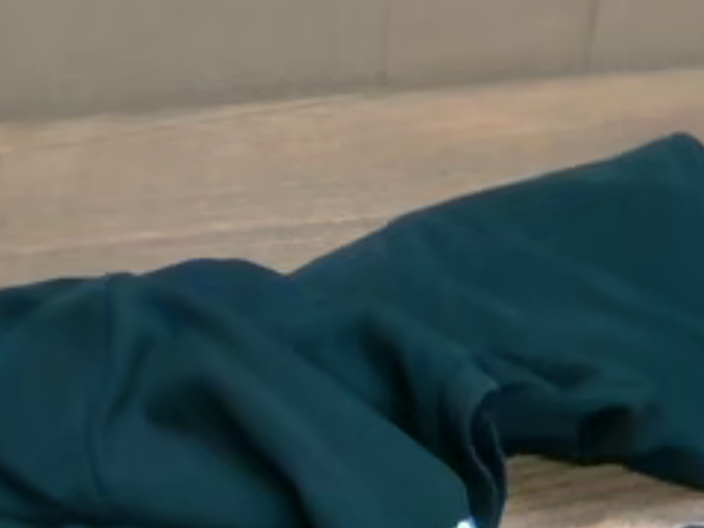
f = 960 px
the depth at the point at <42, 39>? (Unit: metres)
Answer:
0.58 metres or so.
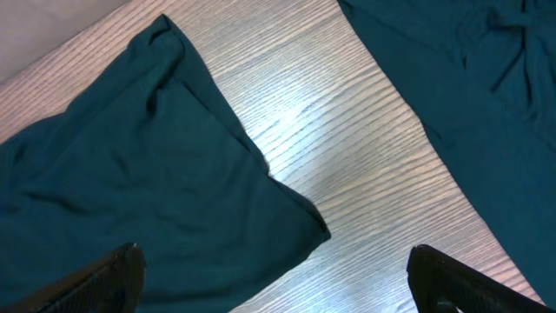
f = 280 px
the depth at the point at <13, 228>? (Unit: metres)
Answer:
0.42 metres or so.
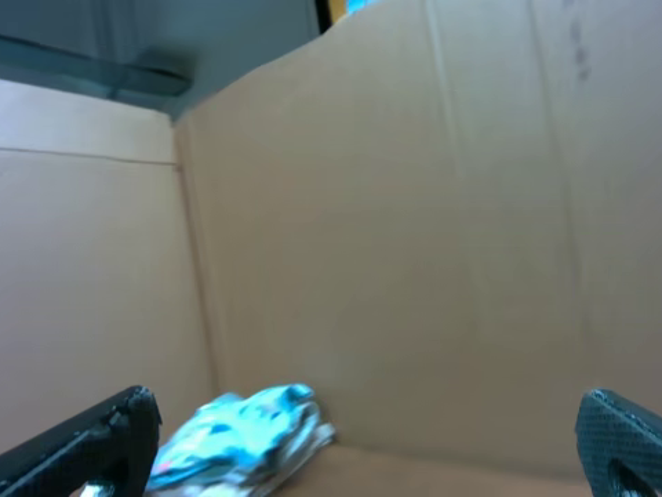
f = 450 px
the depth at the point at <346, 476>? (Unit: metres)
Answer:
0.74 metres or so.
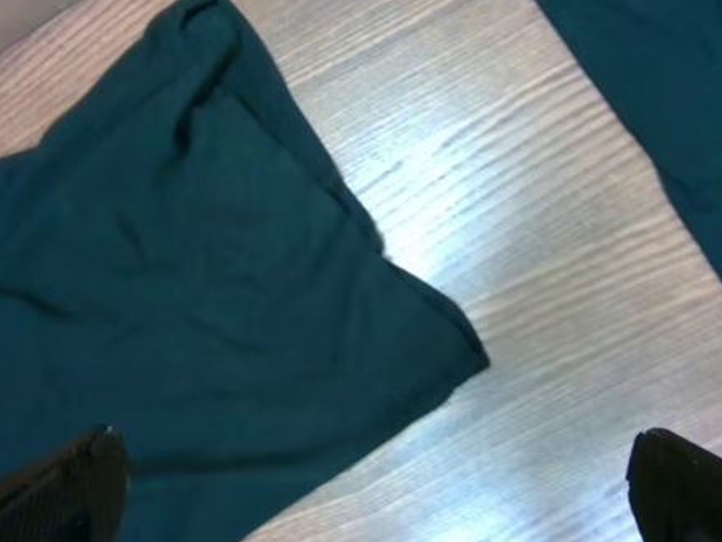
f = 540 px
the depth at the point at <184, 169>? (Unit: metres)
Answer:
0.43 metres or so.
